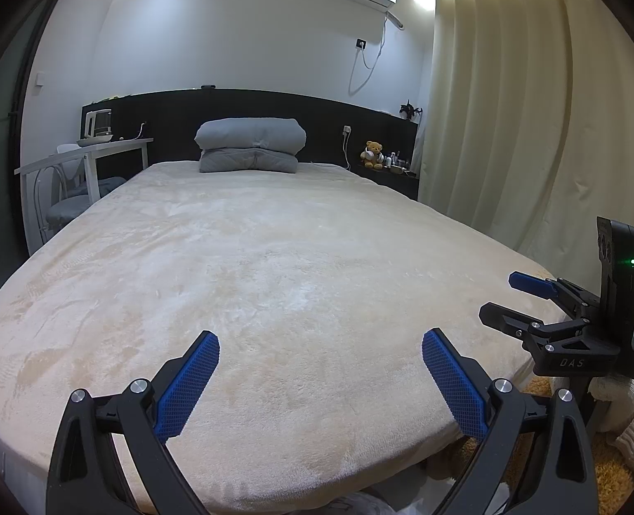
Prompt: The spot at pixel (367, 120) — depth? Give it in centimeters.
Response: 203 cm, roughly.

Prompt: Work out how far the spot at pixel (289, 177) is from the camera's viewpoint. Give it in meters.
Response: The depth is 1.32 m.

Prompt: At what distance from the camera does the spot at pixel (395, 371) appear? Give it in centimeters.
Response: Close to 27 cm.

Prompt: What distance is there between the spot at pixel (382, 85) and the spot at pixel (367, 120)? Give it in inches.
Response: I'd say 17 in.

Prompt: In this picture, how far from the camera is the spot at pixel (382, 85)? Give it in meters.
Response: 1.96 m from the camera.

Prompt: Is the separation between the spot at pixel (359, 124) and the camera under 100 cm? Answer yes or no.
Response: no

